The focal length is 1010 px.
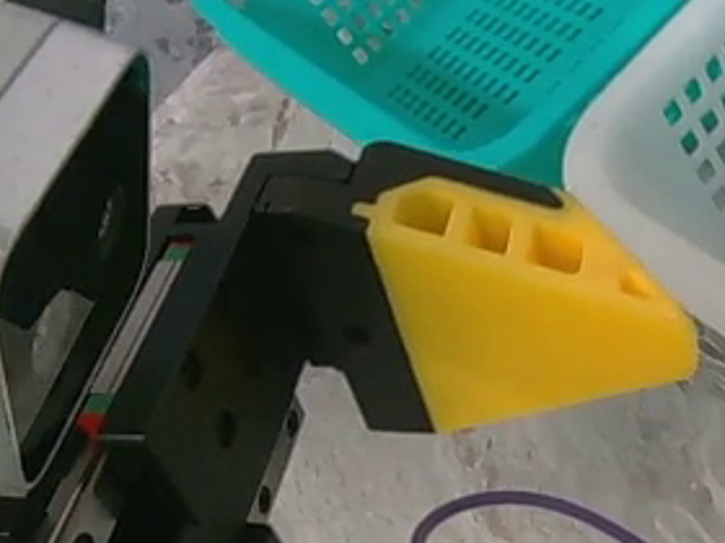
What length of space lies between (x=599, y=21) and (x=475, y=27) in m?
0.076

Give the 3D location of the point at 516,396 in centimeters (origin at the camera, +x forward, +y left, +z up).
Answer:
(19.8, -3.1, -2.5)

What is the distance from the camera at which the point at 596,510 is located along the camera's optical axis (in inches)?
14.43

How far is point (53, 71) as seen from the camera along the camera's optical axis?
11.2 cm

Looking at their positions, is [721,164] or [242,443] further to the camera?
[721,164]

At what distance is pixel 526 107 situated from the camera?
50.4cm

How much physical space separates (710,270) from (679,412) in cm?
11.2

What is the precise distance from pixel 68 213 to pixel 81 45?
18mm

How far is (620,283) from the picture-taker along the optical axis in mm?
177

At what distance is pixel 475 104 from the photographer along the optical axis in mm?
525

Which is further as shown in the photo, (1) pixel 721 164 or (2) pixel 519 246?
(1) pixel 721 164

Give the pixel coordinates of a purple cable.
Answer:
(508, 500)

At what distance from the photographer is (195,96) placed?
673 mm

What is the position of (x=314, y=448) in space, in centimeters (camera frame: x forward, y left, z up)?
(45.6, 2.1, -8.1)

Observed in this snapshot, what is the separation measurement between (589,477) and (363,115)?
0.162 metres

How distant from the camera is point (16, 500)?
0.148m

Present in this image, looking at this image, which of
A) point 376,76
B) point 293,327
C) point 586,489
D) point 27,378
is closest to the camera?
point 27,378

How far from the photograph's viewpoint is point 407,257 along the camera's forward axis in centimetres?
17.9
